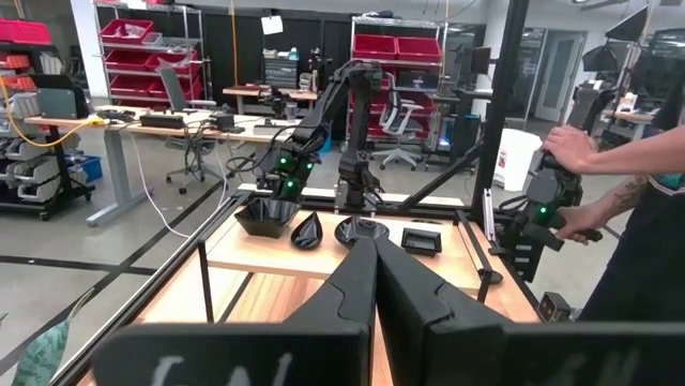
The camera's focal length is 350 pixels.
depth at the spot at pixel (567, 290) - 2.1 metres
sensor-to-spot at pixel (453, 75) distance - 3.7 metres
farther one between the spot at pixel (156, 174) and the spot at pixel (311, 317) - The spot at pixel (156, 174)
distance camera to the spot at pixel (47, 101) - 2.3 metres
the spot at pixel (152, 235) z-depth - 2.4 metres
